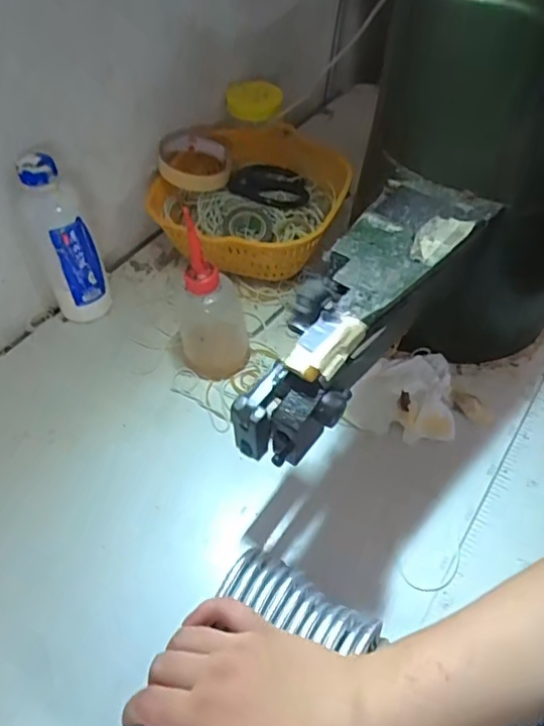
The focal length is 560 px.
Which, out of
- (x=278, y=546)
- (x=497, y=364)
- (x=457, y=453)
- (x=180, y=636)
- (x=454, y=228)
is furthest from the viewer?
(x=497, y=364)

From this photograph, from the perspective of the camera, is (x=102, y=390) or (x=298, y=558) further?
(x=102, y=390)

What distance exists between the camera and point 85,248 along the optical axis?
20.81 inches

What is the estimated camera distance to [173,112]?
62.1 cm

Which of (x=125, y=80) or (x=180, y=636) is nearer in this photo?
(x=180, y=636)

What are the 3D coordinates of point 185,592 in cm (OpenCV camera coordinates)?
(-6.7, 17.8, 43.3)

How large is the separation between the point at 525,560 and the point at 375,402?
17.8 cm

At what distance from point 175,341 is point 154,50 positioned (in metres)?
0.294

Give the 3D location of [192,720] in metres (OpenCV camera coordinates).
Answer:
(-0.042, 0.191, 0.298)

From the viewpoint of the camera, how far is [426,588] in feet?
1.419

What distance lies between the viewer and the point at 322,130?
2.821 feet

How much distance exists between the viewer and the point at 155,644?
0.407 m

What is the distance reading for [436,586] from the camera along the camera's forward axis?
433 mm

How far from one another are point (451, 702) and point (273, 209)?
1.616 feet

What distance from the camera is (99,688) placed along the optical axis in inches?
15.28

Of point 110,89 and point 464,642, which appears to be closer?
point 464,642

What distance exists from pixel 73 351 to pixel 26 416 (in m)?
0.083

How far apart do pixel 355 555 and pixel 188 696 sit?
0.179 m

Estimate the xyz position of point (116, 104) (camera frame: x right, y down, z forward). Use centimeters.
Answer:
(-15.5, -25.7, 55.6)

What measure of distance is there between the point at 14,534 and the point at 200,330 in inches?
9.54

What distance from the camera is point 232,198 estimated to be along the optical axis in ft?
2.068

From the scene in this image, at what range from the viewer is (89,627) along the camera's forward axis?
16.38 inches

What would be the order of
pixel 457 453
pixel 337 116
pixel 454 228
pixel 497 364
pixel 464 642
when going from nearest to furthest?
pixel 464 642 → pixel 454 228 → pixel 457 453 → pixel 497 364 → pixel 337 116
